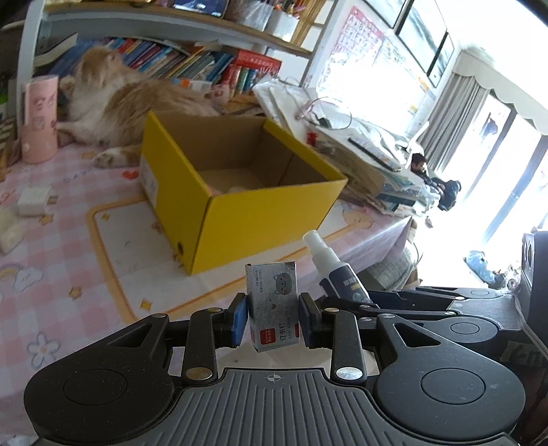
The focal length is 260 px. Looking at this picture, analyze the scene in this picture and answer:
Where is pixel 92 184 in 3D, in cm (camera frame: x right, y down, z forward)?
(-29.9, -8.5, 33.4)

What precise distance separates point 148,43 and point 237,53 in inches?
13.08

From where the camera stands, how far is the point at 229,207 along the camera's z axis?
23.8 cm

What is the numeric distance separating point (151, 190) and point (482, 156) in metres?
4.105

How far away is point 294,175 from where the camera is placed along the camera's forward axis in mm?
440

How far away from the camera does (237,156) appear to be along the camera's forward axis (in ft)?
1.569

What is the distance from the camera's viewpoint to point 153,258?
282 millimetres

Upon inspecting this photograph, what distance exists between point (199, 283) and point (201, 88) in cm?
64.7

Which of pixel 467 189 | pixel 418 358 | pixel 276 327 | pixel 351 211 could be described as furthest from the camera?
pixel 467 189

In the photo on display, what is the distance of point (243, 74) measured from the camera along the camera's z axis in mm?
803

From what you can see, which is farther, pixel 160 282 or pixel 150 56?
pixel 150 56

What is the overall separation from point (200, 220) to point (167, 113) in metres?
0.210

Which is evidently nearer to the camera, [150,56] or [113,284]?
[113,284]

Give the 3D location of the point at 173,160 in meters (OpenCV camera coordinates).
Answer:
(-0.112, -0.084, 0.258)

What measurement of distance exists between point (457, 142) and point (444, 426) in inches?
155.70

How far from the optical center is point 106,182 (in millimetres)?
349

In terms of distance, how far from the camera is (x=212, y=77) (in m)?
0.710

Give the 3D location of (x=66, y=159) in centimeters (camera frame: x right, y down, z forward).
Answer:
(-40.3, -14.9, 35.5)

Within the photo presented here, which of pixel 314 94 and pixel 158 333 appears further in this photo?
pixel 314 94

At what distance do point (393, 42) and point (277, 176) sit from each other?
1827 millimetres

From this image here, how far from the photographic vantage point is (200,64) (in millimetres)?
649

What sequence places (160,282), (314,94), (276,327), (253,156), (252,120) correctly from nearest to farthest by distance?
(276,327), (160,282), (252,120), (253,156), (314,94)

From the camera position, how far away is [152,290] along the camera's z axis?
0.251 m
